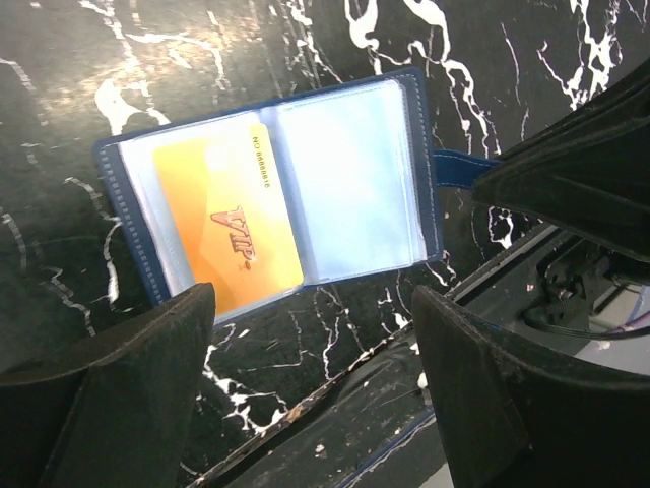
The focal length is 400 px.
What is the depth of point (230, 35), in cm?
18.6
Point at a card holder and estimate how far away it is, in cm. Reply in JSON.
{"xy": [328, 173], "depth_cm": 19.9}
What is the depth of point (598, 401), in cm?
5.2
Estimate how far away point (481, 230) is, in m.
0.28
